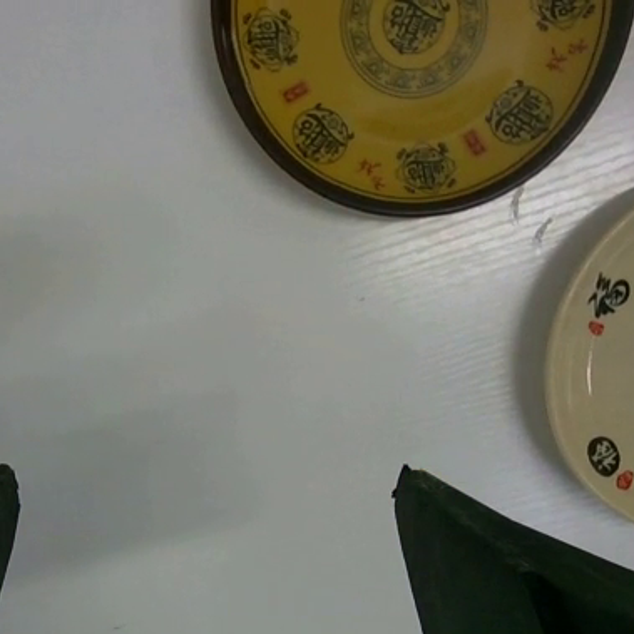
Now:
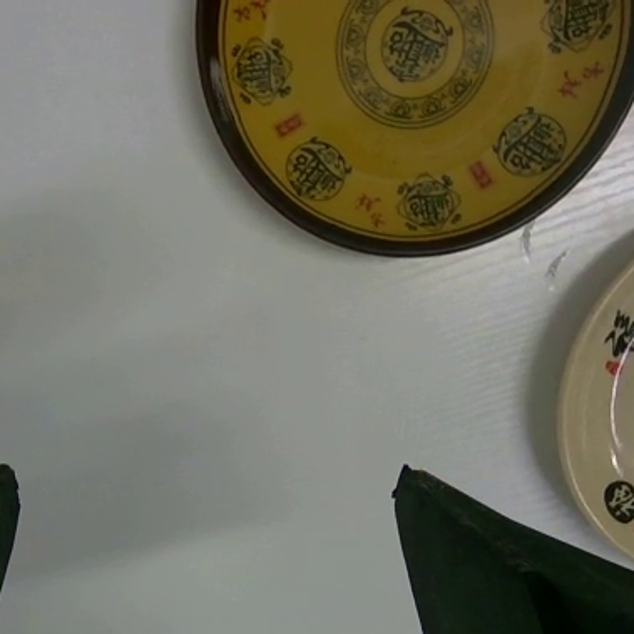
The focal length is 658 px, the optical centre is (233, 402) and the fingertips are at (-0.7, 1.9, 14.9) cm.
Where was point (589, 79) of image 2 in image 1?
[574, 55]
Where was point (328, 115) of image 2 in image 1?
[332, 83]
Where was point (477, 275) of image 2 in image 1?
[469, 239]
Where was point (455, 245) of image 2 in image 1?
[451, 206]
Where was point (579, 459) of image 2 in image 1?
[564, 414]
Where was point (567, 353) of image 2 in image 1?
[553, 314]
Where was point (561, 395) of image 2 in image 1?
[548, 355]
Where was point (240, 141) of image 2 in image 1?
[250, 104]
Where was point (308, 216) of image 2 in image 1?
[314, 177]
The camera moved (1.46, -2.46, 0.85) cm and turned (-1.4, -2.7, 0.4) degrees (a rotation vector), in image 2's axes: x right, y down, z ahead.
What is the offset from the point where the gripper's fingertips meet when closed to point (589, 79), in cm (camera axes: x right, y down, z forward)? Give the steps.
In image 1: (574, 55)
Lens distortion: small
Without the rotation = (574, 55) rotated by (1.4, 2.7, -0.4) degrees = (617, 22)
Shift in y = 22 - 79 = -57 px
Pixels from centre = 22 - 402 = -380 px
Depth = (focal length * move down - pixels from centre * move ahead) / shift = (658 * (-2.46) - (-380) * 0.85) / (-57) = (-1618.68 - (-323)) / (-57) = -1295.68 / (-57) = 22.7 cm
Right of the camera: about 12.4 cm
Down from the camera: about -11.3 cm
Offset = (right, down, depth) - fingertips = (12.4, -11.3, 22.7) - (-0.7, 1.9, 14.9) = (13.1, -13.2, 7.8) cm
Would the fingertips close on that exact spot? no
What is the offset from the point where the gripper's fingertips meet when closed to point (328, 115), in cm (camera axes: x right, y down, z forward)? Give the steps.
In image 1: (332, 83)
Lens distortion: small
Without the rotation = (332, 83) rotated by (1.4, 2.7, -0.4) degrees = (363, 59)
Shift in y = 59 - 115 = -56 px
Pixels from centre = 59 - 402 = -343 px
Depth = (focal length * move down - pixels from centre * move ahead) / shift = (658 * (-2.46) - (-343) * 0.85) / (-56) = (-1618.68 - (-291.55)) / (-56) = -1327.13 / (-56) = 23.7 cm
Right of the camera = (x - centre x) * depth / focal length = (328 - 233) * 23.7 / 658 = 3.4 cm
Down from the camera = (y - centre y) * depth / focal length = (115 - 402) * 23.7 / 658 = -10.3 cm
Offset = (right, down, depth) - fingertips = (3.4, -10.3, 23.7) - (-0.7, 1.9, 14.9) = (4.1, -12.2, 8.8) cm
Would the fingertips close on that exact spot? no
